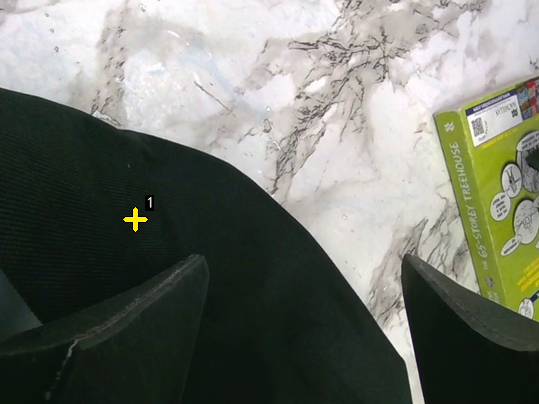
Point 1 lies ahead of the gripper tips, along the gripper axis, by 1.1 cm.
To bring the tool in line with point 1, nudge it left.
